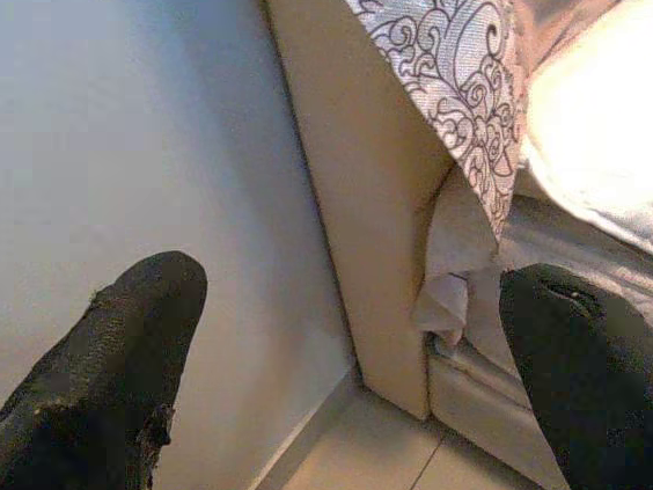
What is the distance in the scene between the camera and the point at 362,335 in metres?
0.74

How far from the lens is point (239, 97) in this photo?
0.42 metres

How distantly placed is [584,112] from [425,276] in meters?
0.21

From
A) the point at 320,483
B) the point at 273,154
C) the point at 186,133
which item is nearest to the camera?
the point at 186,133

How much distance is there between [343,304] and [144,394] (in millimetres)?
653

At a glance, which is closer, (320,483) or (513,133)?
(513,133)

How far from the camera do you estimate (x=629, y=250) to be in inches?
15.18

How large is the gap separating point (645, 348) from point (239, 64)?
0.40 meters

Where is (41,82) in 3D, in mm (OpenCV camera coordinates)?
(-186, -106, 300)

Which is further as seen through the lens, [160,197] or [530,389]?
[160,197]

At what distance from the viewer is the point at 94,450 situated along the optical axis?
0.06 meters

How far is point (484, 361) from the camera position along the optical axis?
1.987ft

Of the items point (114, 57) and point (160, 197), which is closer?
point (114, 57)

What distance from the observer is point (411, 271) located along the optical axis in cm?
50.2

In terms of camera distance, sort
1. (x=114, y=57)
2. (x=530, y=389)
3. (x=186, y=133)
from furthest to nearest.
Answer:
1. (x=186, y=133)
2. (x=114, y=57)
3. (x=530, y=389)

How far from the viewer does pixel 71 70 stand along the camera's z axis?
0.31 m

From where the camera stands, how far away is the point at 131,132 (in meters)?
0.36

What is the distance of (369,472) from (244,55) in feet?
2.35

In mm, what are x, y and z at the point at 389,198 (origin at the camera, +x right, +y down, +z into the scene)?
(58, -43, 439)

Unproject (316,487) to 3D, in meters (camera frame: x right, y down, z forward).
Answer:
(-0.017, 0.422, 0.820)

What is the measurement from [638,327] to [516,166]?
314 mm

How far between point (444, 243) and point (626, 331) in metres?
0.35

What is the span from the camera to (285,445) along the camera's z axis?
765 millimetres
